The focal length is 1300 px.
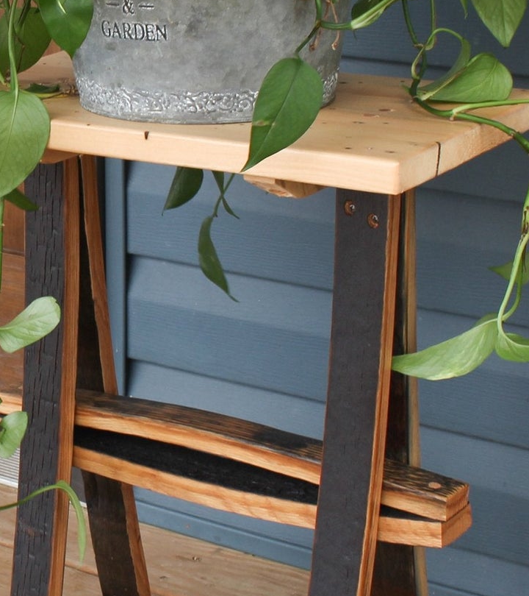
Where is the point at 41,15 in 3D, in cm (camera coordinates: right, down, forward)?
(-20, -25, 115)

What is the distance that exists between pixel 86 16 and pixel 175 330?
0.79 metres

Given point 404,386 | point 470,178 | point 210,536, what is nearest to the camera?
point 404,386

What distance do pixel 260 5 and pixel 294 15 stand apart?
0.04 m

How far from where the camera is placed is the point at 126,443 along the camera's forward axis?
1.41 m

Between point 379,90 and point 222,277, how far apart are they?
0.96 ft

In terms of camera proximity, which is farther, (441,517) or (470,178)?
(470,178)

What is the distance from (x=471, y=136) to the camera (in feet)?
3.93

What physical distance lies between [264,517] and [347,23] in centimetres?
49

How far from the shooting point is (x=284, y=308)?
177 centimetres

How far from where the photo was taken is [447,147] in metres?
1.14

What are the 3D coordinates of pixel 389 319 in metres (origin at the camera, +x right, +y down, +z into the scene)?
(0.11, 0.02, 1.20)

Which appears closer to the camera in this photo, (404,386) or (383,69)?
(404,386)

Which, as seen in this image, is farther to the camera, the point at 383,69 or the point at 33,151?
the point at 383,69

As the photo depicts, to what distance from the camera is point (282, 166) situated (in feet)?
3.62

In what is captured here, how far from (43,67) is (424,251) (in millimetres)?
531

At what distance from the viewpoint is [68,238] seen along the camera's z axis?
1337 mm

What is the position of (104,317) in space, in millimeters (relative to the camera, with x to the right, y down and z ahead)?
(-183, 22, 1486)

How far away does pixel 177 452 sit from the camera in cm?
138

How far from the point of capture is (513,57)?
60.8 inches

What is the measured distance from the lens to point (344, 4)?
1.24 metres

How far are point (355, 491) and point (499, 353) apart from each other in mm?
213

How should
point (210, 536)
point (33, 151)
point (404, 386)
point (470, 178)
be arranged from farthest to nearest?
point (210, 536) > point (470, 178) > point (404, 386) > point (33, 151)
